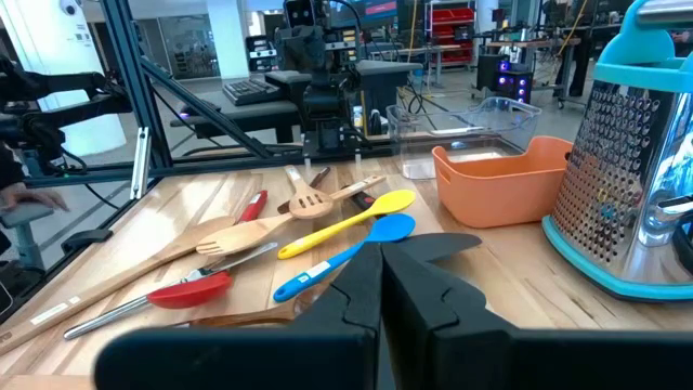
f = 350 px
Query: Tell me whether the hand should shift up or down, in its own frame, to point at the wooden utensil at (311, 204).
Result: down
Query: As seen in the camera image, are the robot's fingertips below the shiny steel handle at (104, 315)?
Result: no
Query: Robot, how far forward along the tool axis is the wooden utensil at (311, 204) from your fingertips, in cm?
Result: 36.0
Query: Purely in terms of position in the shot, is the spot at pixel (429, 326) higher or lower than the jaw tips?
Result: lower
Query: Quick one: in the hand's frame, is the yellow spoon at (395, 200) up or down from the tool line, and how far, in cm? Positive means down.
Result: 12.0
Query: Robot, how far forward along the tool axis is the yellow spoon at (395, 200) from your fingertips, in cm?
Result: 35.5
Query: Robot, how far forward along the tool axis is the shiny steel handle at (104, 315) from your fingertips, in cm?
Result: 19.0
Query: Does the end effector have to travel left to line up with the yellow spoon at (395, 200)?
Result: no
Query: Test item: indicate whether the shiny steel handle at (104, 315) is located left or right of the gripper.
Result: left
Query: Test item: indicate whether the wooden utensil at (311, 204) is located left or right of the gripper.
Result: left
